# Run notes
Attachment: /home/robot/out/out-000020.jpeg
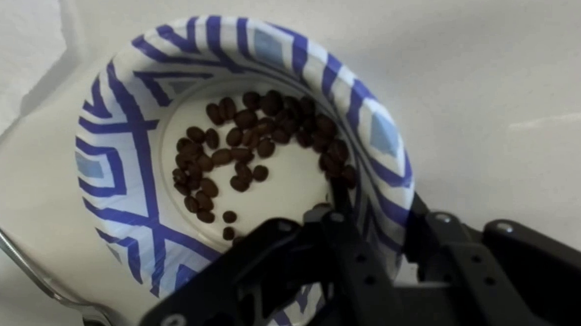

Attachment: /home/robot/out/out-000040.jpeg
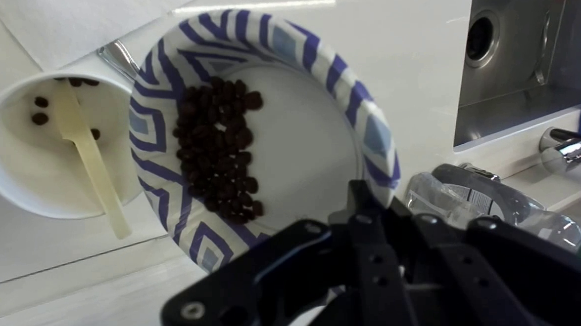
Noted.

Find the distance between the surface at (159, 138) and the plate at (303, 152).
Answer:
7.8 cm
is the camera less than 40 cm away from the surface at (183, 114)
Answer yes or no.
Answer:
yes
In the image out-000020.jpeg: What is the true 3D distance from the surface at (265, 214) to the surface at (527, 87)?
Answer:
12.9 cm
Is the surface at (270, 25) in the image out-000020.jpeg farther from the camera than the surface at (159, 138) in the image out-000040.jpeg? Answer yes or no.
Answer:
no
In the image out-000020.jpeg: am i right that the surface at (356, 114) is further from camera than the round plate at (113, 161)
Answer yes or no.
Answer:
no
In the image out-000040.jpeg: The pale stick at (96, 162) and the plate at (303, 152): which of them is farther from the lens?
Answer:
the pale stick
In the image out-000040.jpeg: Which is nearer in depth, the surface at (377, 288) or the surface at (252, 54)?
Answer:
the surface at (377, 288)
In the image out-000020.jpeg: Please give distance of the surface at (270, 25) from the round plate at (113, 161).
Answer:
9.6 cm
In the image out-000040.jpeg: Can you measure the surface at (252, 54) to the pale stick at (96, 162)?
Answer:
14.2 cm
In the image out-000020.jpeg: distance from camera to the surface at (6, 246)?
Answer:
24.9 cm
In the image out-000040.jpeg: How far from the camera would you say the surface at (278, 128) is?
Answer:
19.0 cm
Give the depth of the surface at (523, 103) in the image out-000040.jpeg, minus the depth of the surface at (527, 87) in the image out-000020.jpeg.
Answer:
70.6 cm
